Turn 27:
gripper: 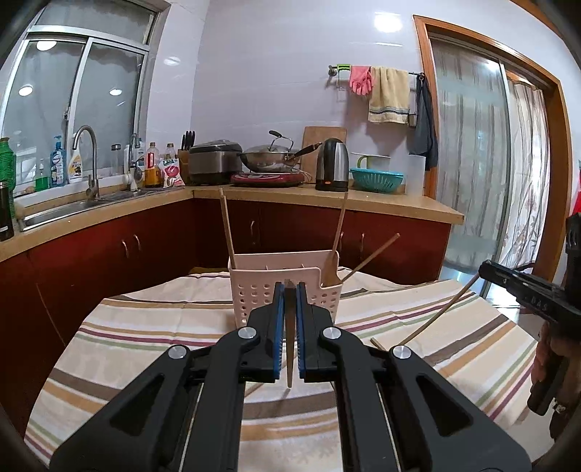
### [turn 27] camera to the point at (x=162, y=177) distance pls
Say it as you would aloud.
One hundred eight centimetres

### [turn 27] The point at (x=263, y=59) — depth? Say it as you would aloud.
One hundred nineteen centimetres

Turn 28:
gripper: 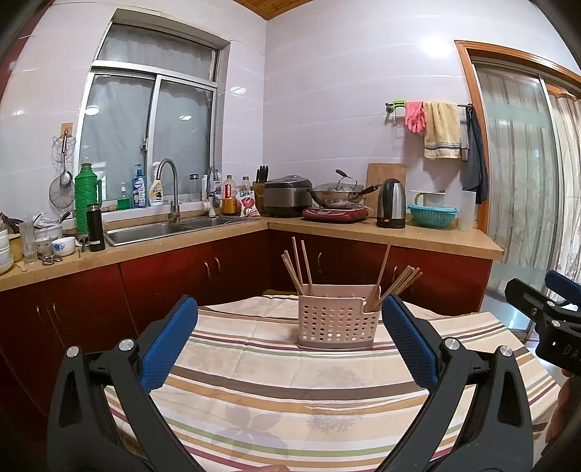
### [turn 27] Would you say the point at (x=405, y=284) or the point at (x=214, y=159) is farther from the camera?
The point at (x=214, y=159)

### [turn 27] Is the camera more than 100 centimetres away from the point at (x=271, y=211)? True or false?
False

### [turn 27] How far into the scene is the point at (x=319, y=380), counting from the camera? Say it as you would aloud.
Six centimetres

